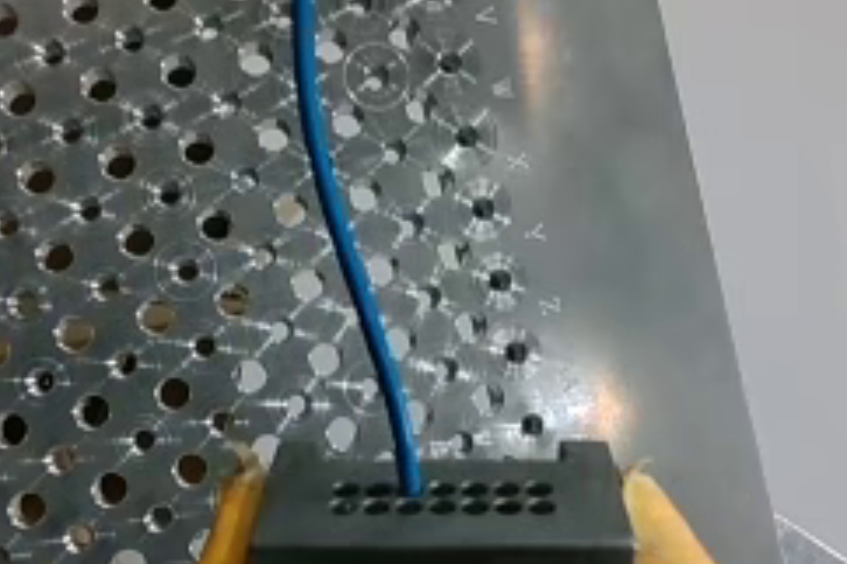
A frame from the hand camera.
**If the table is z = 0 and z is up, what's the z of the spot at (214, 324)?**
around 0 millimeters

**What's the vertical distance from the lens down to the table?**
around 279 millimeters

